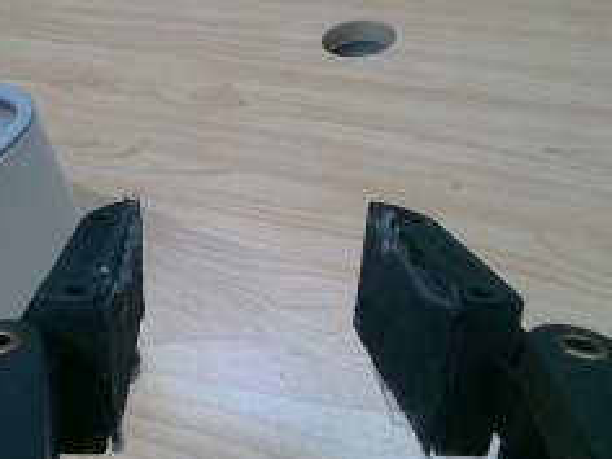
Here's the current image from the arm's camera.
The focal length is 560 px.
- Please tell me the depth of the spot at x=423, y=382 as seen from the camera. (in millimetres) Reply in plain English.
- The distance from the camera to the spot at x=423, y=382 comes out to 86mm.
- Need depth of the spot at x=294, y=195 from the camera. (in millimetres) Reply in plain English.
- The scene depth at the spot at x=294, y=195 is 300mm.
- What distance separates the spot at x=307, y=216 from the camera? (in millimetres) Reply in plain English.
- The distance between the lens and the spot at x=307, y=216 is 289mm.
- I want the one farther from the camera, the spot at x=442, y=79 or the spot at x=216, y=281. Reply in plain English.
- Of the spot at x=442, y=79 and the spot at x=216, y=281, the one with the larger depth is the spot at x=442, y=79.
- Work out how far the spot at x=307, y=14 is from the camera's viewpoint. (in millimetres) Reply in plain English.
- As far as I can tell, the spot at x=307, y=14 is 433mm from the camera.
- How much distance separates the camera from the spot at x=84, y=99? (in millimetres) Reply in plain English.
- The scene depth at the spot at x=84, y=99 is 383mm.
